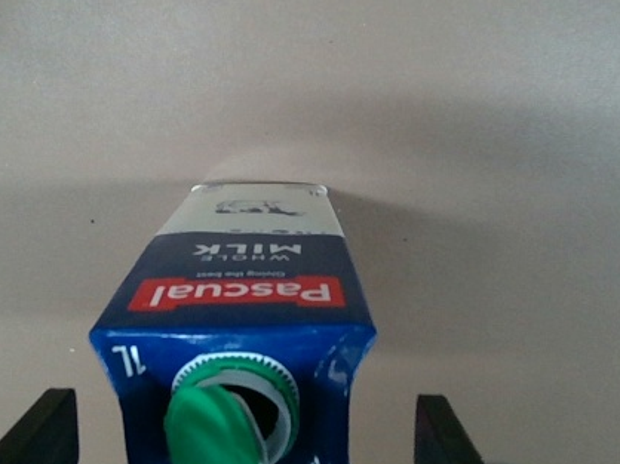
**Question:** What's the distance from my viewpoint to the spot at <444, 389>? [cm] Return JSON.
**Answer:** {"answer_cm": 35.7}

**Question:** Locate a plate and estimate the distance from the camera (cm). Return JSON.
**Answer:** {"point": null, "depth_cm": null}

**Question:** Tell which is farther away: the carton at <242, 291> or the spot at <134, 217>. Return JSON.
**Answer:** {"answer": "spot at <134, 217>"}

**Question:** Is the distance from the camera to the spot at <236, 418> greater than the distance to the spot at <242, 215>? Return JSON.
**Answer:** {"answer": false}

